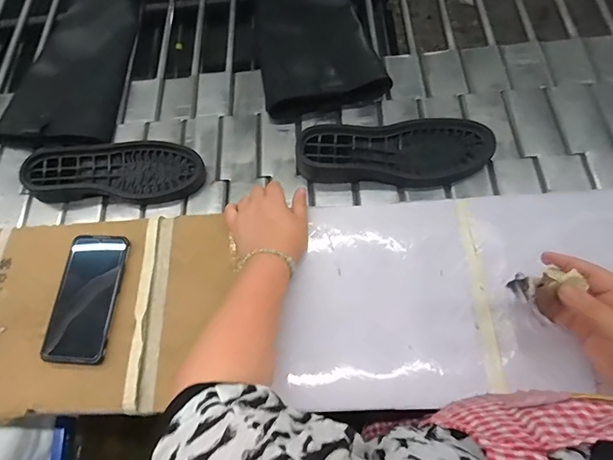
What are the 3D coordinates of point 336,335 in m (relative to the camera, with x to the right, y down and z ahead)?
(0.035, 0.125, 0.519)

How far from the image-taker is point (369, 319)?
521 millimetres

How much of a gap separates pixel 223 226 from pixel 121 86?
0.374m

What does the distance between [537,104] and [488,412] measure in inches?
21.73

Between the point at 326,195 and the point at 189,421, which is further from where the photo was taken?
the point at 326,195

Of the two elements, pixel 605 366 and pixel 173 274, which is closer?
pixel 605 366

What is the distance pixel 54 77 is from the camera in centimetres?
73.1

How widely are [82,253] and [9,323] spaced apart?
0.123 meters

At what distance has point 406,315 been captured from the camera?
0.518 m

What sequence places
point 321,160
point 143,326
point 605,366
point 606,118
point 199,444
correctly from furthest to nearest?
1. point 606,118
2. point 321,160
3. point 143,326
4. point 605,366
5. point 199,444

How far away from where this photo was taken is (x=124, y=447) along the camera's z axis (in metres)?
0.795

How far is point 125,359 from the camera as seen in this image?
0.499 m

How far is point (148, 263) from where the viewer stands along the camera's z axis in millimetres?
545

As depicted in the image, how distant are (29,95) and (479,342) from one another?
2.590 feet

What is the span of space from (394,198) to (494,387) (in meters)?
0.267

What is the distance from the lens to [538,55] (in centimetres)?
73.0

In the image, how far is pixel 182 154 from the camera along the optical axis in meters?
0.651

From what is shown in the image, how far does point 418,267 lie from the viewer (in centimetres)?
52.8

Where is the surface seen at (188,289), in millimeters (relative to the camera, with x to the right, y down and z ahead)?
(-146, 74, 524)

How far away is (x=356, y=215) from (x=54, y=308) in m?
0.406

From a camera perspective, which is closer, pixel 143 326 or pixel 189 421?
pixel 189 421

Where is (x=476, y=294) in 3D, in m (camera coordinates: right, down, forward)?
(0.194, 0.074, 0.515)

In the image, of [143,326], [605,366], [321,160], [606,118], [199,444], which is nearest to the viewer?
[199,444]
